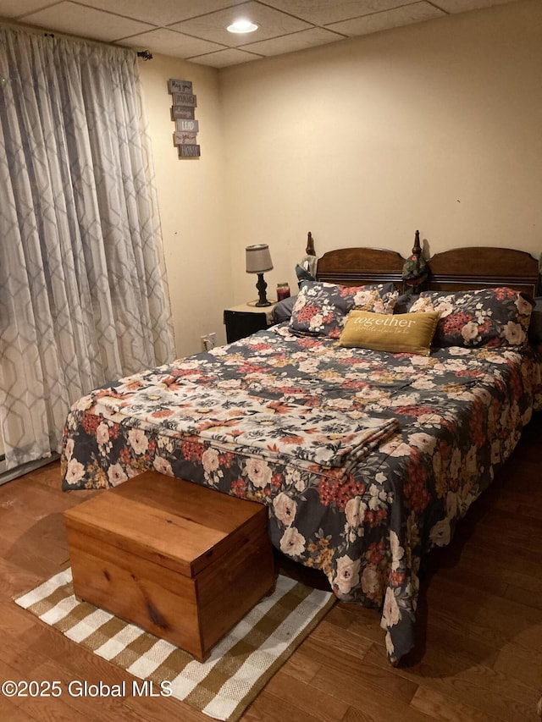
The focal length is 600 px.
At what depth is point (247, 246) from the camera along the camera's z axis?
182 inches

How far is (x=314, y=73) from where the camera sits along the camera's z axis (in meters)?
4.04

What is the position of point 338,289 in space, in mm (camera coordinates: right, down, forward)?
(425, -449, 3781)

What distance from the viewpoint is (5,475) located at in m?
3.33

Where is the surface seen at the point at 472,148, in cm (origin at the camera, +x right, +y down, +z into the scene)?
(122, -128, 360)

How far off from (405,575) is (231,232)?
3.48 meters

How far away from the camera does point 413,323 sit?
127 inches

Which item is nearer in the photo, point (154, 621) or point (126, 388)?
point (154, 621)

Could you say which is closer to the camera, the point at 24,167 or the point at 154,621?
the point at 154,621

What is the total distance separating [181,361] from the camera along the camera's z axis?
330 centimetres

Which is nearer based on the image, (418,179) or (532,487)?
(532,487)

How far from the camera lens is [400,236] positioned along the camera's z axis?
396 cm

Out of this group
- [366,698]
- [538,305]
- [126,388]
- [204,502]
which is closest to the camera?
[366,698]

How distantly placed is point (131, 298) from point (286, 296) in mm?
1157

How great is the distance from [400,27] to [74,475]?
3.19 m

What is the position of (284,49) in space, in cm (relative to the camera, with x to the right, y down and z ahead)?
(9, -208, 399)

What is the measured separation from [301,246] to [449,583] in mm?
2805

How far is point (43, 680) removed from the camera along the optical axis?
191 cm

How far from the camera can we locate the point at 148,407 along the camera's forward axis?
2.57 m

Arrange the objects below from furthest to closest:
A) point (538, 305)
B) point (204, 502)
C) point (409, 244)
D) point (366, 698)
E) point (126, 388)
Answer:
point (409, 244)
point (538, 305)
point (126, 388)
point (204, 502)
point (366, 698)

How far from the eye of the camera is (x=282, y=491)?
81.6 inches

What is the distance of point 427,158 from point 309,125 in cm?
89

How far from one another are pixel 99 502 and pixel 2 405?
1.36 meters
